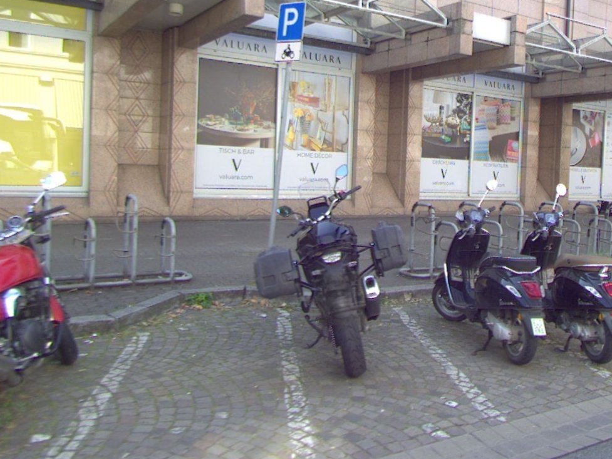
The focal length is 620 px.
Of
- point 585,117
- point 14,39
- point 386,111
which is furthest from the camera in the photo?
point 585,117

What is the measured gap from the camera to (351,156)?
537 inches

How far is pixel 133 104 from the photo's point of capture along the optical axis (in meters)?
12.1

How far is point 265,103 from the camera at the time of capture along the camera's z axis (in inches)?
504

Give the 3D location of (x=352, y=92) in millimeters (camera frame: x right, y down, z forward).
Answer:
(1044, -2900, 13465)

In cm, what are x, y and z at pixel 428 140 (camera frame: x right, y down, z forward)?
(300, -210, 1482)

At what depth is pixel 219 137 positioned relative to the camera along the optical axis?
12.4m

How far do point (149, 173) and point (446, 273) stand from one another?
779 centimetres

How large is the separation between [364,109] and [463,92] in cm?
323

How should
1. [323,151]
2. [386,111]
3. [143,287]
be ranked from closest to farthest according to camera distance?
[143,287] → [323,151] → [386,111]

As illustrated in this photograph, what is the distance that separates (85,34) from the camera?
434 inches

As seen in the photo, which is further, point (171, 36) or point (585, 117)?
point (585, 117)

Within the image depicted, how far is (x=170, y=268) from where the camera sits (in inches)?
287

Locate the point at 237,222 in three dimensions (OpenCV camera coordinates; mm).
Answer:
(-1204, -131, 11438)

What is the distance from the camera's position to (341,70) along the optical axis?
44.1 feet

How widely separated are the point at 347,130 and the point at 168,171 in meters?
4.08

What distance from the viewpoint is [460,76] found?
14995 millimetres

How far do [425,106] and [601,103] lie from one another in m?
6.76

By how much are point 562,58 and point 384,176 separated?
5439mm

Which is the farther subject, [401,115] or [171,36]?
[401,115]

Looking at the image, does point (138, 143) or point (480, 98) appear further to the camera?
point (480, 98)

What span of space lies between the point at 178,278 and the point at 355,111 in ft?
24.8

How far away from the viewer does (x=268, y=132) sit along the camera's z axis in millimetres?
12857
